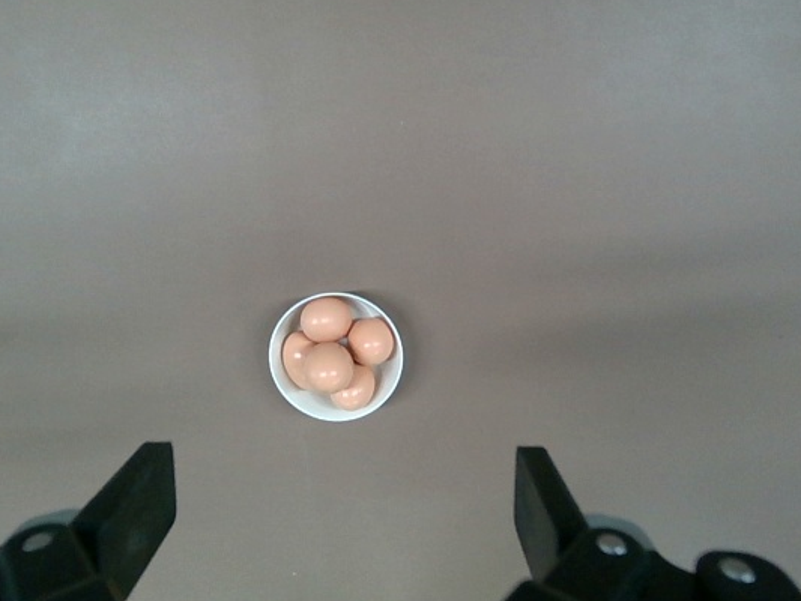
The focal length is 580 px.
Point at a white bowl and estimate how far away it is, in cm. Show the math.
Location: (313, 403)
Edges: (269, 356), (402, 356)
Size in pixels = 402 - 269 = 133 px
Physical size ≈ 11.9 cm
Distance = focal length * physical size / size in pixels = 580 * 11.9 / 133 = 51.9 cm
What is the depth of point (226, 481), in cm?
58.3
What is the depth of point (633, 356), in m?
0.561
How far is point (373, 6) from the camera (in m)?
0.512
